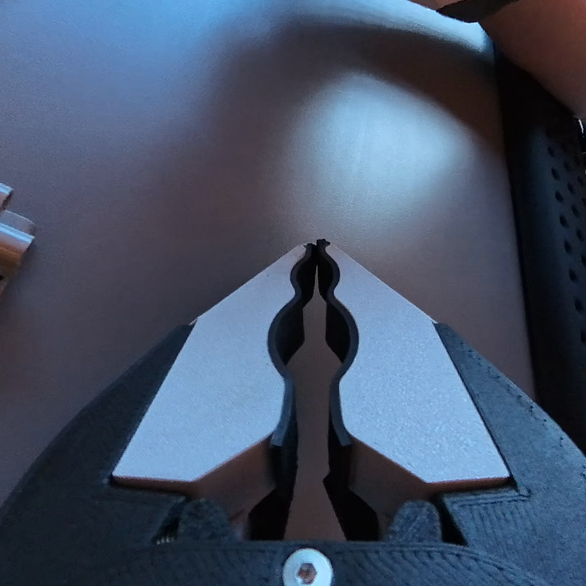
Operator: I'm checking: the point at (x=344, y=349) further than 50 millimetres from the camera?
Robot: yes
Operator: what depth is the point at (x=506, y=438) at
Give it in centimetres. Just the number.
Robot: 6.9
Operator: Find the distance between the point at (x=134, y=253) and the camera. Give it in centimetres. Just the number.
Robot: 13.0
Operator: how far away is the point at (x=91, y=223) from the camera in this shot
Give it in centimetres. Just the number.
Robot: 12.6
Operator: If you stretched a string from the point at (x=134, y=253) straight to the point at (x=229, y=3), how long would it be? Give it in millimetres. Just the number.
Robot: 128
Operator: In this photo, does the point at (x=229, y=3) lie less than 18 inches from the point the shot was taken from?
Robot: yes
